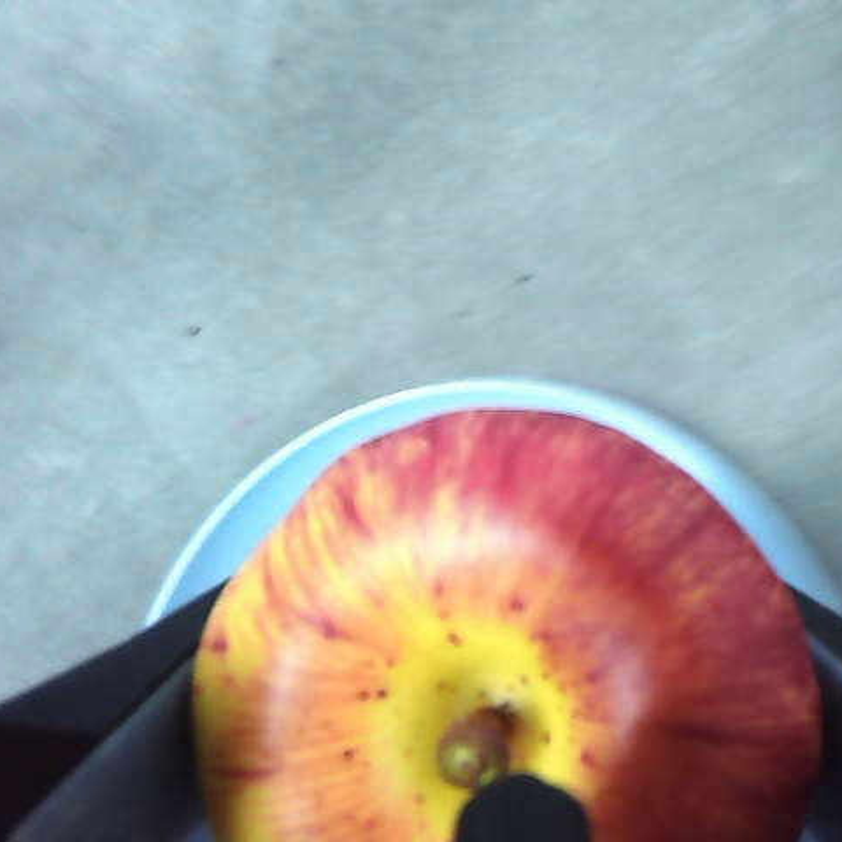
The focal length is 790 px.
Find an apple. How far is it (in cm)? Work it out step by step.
Pixel: (502, 592)
Endpoints: (207, 626), (800, 626)
Apparent span = 800 - 207 = 593 px
Actual span ~ 6.6 cm
Depth = focal length * actual span / apparent span = 790 * 6.6 / 593 = 8.8 cm
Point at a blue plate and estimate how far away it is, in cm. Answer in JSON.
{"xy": [260, 500], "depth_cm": 23.8}
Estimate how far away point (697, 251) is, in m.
0.28
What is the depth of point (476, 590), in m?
0.08
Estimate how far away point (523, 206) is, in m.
0.29
